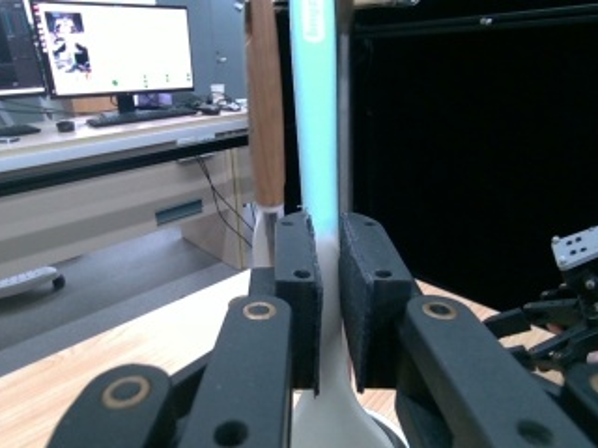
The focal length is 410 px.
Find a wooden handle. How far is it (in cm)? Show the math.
Pixel: (266, 120)
Opposite edges: (249, 104), (281, 102)
Size in the image = √((281 - 249)² + (104 - 102)²) = 32 px
True size ≈ 1.7 cm
Depth = focal length × true size / size in the image = 410 × 1.7 / 32 = 21.8 cm
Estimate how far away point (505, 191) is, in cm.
118.3
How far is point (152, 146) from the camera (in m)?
1.402
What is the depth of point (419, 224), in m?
1.464
